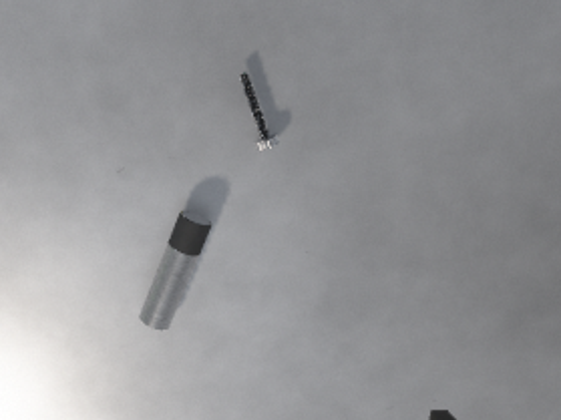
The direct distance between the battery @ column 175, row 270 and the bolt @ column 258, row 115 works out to 8.8 centimetres.
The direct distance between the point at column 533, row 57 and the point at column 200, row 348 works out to 22.7 centimetres.
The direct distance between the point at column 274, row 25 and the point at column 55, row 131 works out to 11.9 centimetres.
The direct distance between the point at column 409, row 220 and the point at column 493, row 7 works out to 10.6 centimetres.
